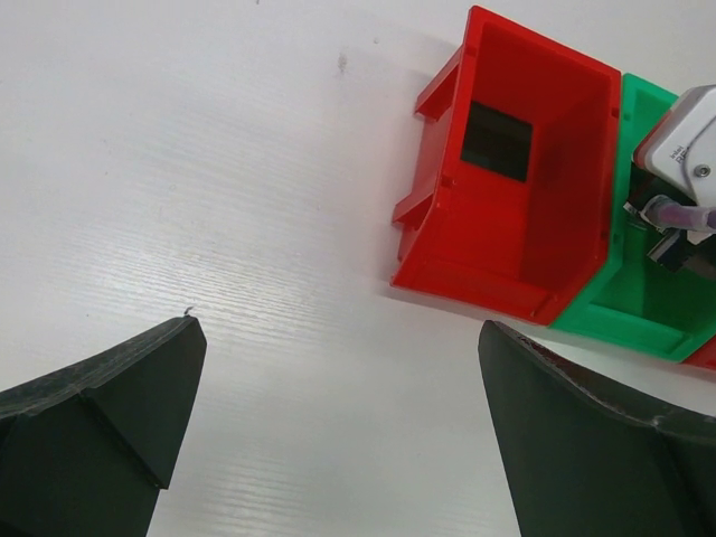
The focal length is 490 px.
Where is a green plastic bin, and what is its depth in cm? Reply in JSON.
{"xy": [652, 310], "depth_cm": 34.9}
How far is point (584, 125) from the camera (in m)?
0.344
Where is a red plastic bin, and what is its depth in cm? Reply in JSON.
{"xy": [503, 213], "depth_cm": 37.5}
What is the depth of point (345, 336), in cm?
32.6
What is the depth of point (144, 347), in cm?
11.3
